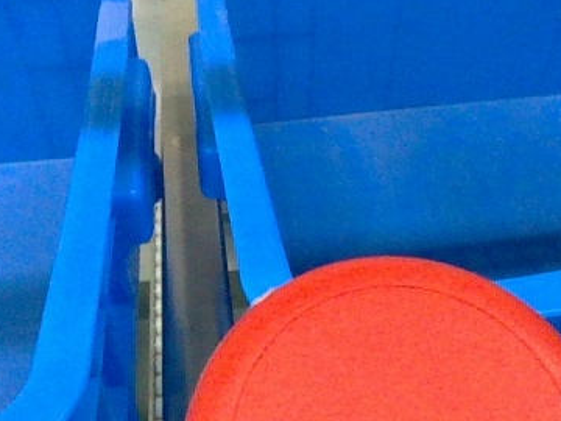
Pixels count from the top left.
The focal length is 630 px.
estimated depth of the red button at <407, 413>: 6.7 centimetres
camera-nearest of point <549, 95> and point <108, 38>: point <108, 38>
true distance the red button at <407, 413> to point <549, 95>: 51.6 centimetres
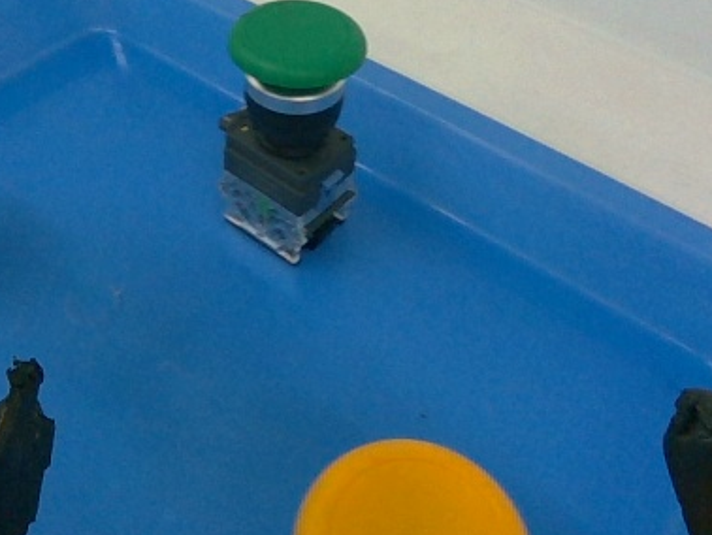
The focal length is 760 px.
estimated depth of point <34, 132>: 27.5 centimetres
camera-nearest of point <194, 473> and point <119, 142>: point <194, 473>
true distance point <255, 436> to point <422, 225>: 9.9 centimetres
